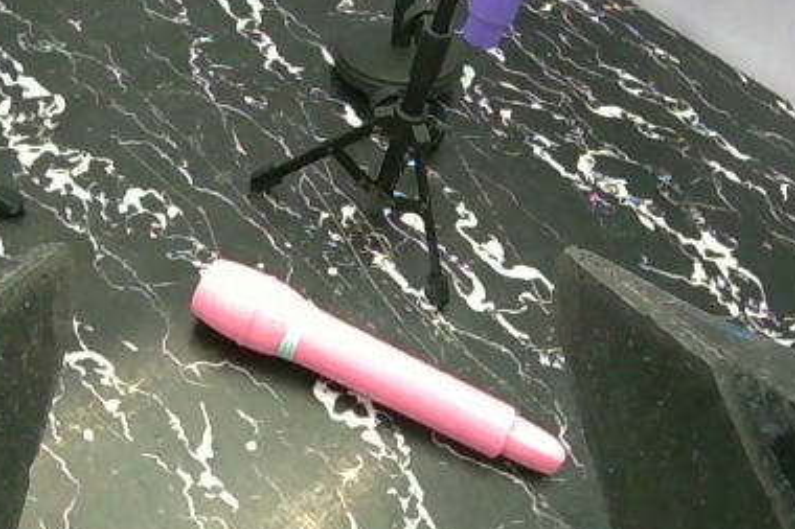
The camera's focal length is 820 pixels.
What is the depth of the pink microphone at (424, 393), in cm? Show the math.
Physical size ≈ 23.4 cm
Opposite edges: (201, 282), (562, 463)
Size in pixels = √((562 - 201)² + (463 - 282)²) = 404 px
Distance = focal length · physical size / size in pixels = 820 · 23.4 / 404 = 47.5 cm
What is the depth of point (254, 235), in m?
0.569
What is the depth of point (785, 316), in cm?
60.1
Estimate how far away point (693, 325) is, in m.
0.103
